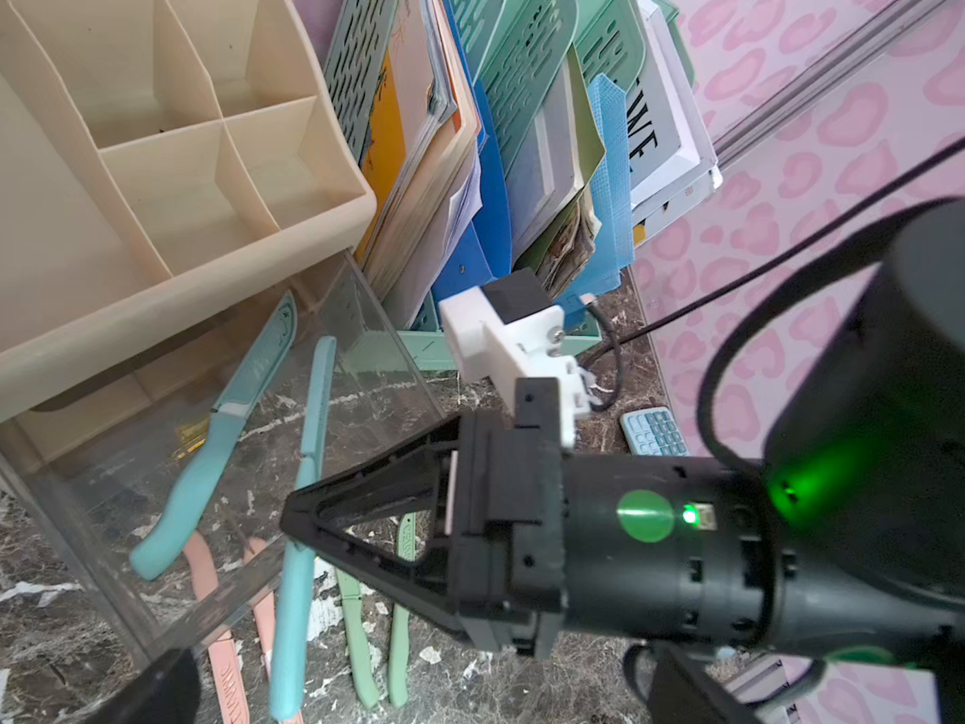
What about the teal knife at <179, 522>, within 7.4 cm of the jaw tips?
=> nope
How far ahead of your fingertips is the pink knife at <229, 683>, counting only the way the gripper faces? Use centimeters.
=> 17.4 cm
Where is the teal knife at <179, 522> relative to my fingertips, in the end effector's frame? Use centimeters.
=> 12.1 cm to the left, then 6.2 cm down, then 12.0 cm forward
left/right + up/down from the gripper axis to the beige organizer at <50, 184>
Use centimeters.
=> 15.5 cm to the left, then 8.0 cm up
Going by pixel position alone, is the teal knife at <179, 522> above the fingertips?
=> yep
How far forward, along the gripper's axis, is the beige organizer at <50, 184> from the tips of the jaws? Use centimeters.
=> 15.0 cm
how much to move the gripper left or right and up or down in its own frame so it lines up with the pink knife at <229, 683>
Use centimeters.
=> 15.3 cm to the left, then 25.7 cm down
